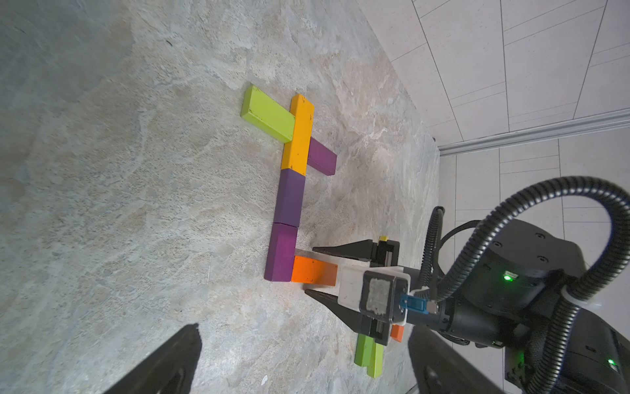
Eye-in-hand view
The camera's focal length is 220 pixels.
Q1. am I lined up on the lime block at pixel (x=267, y=113) to within 4 centimetres
A1. No

Q2. How much distance separates the camera from the yellow-orange block at pixel (x=298, y=131)? [cm] Leave out the unit.
A2. 26.4

Q3. My fingers need to get to the purple block at pixel (x=322, y=157). Left or right, up or down, forward or back, by how much each? [cm] Leave out the unit. Count right and up and forward as positive.
A3. 2.2, 0.9, 23.1

Q4. what depth is the lime block at pixel (x=267, y=113) at
[cm] Leave out the unit.
A4. 23.2

